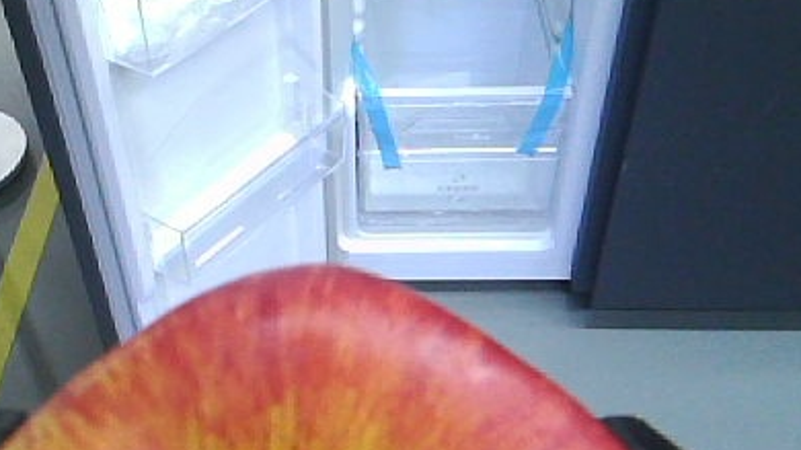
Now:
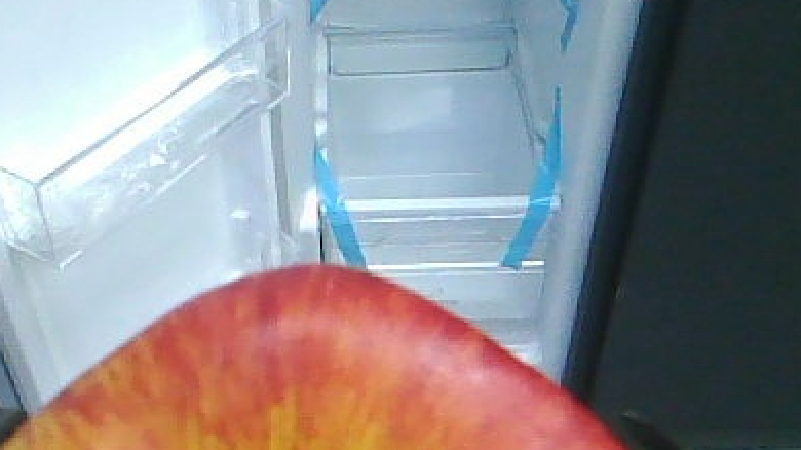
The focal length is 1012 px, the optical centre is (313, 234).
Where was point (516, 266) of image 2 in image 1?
[532, 152]
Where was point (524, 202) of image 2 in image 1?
[540, 91]
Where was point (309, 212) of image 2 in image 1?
[347, 96]
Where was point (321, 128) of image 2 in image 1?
[358, 27]
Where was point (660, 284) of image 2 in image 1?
[660, 160]
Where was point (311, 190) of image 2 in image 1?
[349, 78]
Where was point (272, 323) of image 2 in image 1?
moved
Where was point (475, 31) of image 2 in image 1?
out of view
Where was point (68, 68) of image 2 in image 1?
out of view
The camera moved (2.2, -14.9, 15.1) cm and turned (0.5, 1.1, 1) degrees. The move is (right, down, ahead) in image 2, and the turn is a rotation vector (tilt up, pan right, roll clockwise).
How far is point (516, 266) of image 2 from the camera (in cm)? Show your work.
In image 1: (532, 152)
Lens distortion: small
Corrected for the turn = (532, 152) rotated by (-0.5, -1.1, -1) degrees = (510, 158)
Disparity in y = 158 - 266 = -108 px
Pixels from centre = 158 - 234 = -76 px
Depth = (focal length * move down - pixels from centre * move ahead) / disparity = (1012 * (-14.9) - (-76) * 15.1) / (-108) = (-15078.8 - (-1147.6)) / (-108) = -13931.2 / (-108) = 129.0 cm
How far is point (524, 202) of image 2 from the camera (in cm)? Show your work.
In image 1: (540, 91)
Lens distortion: small
Corrected for the turn = (540, 91) rotated by (-0.5, -1.1, -1) degrees = (517, 97)
Disparity in y = 97 - 202 = -105 px
Pixels from centre = 97 - 234 = -137 px
Depth = (focal length * move down - pixels from centre * move ahead) / disparity = (1012 * (-14.9) - (-137) * 15.1) / (-105) = (-15078.8 - (-2068.7)) / (-105) = -13010.1 / (-105) = 123.9 cm
